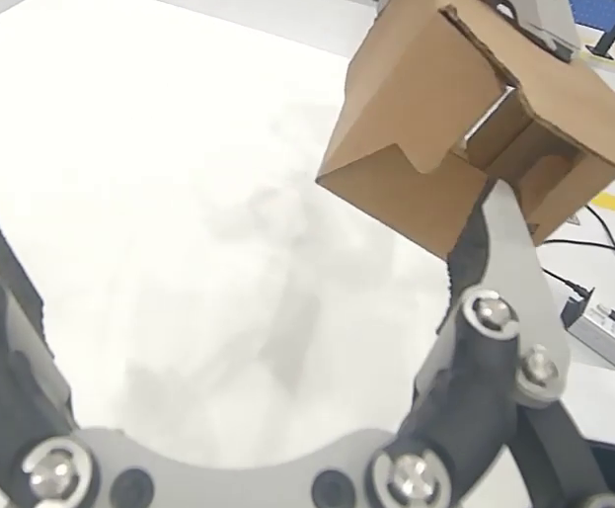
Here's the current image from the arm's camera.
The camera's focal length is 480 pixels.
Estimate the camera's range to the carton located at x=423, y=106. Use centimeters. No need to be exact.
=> Maybe 15 centimeters.
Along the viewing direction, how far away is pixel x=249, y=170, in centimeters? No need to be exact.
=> The depth is 44 centimeters.
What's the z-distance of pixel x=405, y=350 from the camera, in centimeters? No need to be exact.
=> About 36 centimeters from the camera.
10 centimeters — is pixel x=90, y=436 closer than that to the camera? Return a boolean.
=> True
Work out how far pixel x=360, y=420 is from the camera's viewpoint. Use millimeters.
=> Estimated at 316 millimeters.
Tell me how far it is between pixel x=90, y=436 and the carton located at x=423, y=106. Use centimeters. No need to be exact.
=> Around 13 centimeters.
